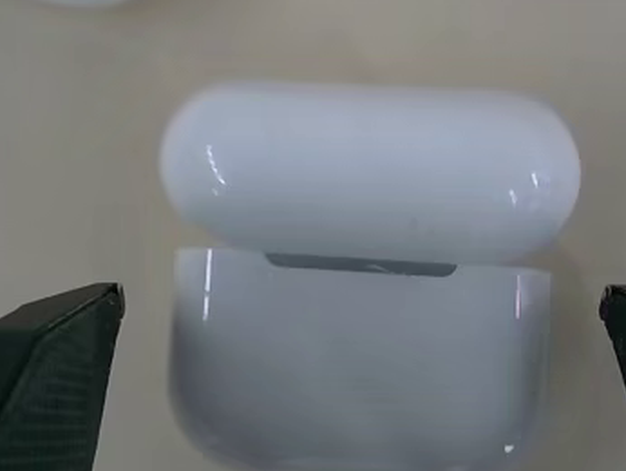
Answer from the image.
please estimate depth for the spot at (272, 325)

I'd estimate 9.2cm.

Does the spot at (436, 48) appear closer to the camera than the spot at (328, 323) in this picture? Yes or no?

No

How far are the spot at (328, 151) and the spot at (272, 325) from each other?

~2.7cm

Is the spot at (415, 60) nearer to the camera than the spot at (467, 412), or the other way round?

The spot at (467, 412), by the look of it.

